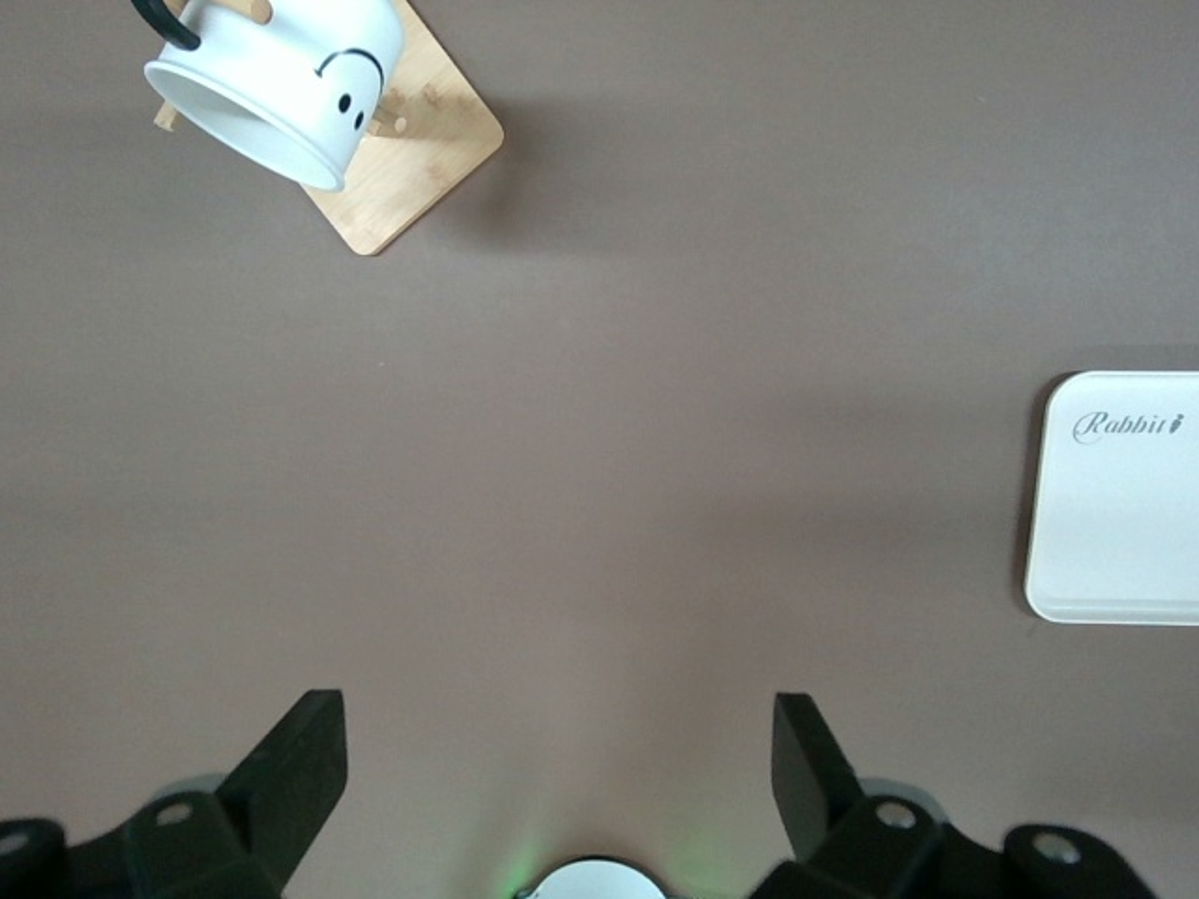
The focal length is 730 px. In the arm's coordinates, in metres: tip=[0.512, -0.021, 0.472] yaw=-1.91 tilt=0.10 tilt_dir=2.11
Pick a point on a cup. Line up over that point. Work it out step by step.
Cup: at (285, 85)
Spot straight below the gripper: (629, 438)
Error right in the picture ≈ -0.141 m
Error up in the picture ≈ 0.201 m
Picture right, in the arm's axes = (cos(yaw), sin(yaw)) = (cos(-1.91), sin(-1.91)) = (-0.333, -0.943)
Picture up, in the arm's axes = (-sin(yaw), cos(yaw)) = (0.943, -0.333)
Move = error right × picture right + error up × picture up = -0.141 × (-0.333, -0.943) + 0.201 × (0.943, -0.333) = (0.236, 0.066) m
Goal = tip + move = (0.512, -0.021) + (0.236, 0.066) = (0.748, 0.045) m
Distance to move = √(0.236² + 0.066²) = 0.245 m
Already lined up (within 0.02 m)? 0.245 ≥ 0.02, so no
